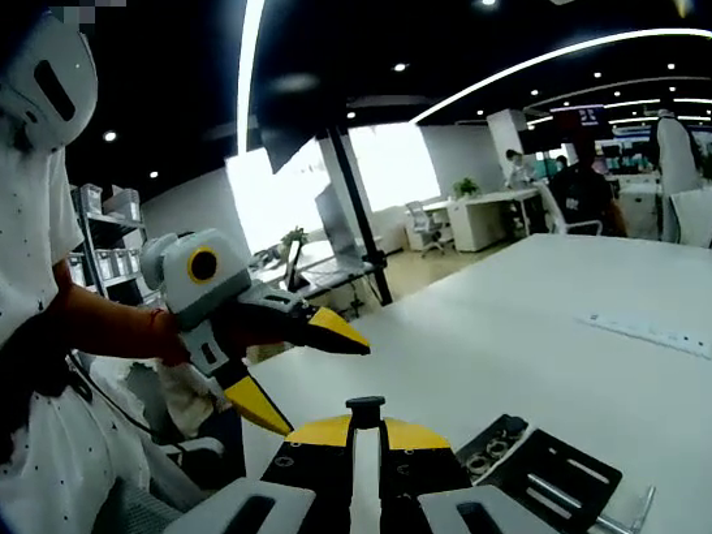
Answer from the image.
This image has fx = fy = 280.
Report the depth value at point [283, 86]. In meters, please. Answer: Point [283, 86] sits about 0.785 m away.
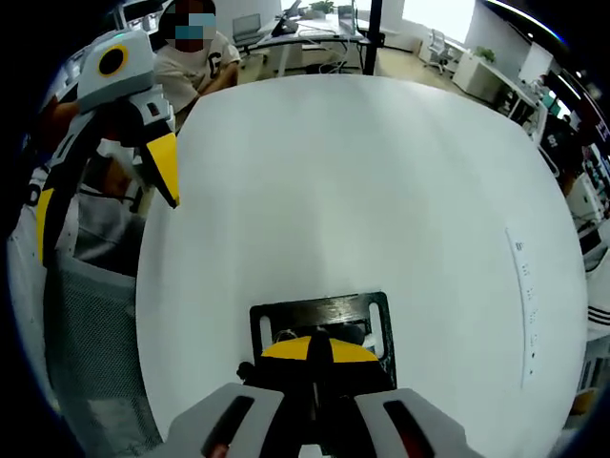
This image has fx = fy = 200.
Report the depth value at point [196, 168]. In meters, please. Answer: Point [196, 168] sits about 0.259 m away.
